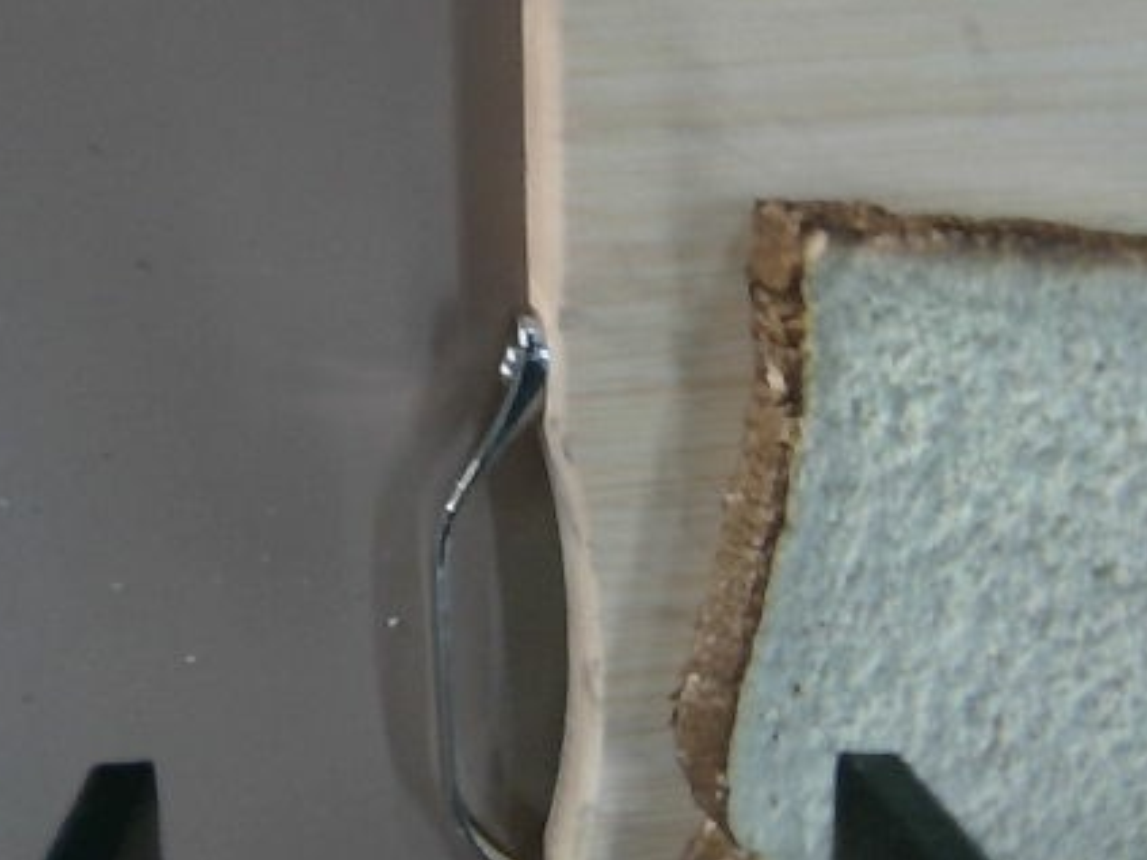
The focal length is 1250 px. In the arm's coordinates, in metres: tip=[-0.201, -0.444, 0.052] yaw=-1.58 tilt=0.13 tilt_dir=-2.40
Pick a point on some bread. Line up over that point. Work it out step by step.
Bread: at (991, 554)
Going straight down, the gripper lands at: (441, 638)
Gap right in the picture: about 0.078 m
Gap up in the picture: about 0.023 m
Picture right, in the arm's axes = (cos(yaw), sin(yaw)) = (cos(-1.58), sin(-1.58)) = (-0.009, -1.000)
Picture up, in the arm's axes = (-sin(yaw), cos(yaw)) = (1.000, -0.009)
Move = gap right * picture right + gap up * picture up = 0.078 * (-0.009, -1.000) + 0.023 * (1.000, -0.009) = (0.022, -0.078) m
Goal = tip + move = (-0.201, -0.444) + (0.022, -0.078) = (-0.179, -0.522) m
Distance to move = sqrt(0.022^2 + (-0.078)^2) = 0.081 m
Lined up before the move (within 0.02 m)? 0.081 >= 0.02, so no
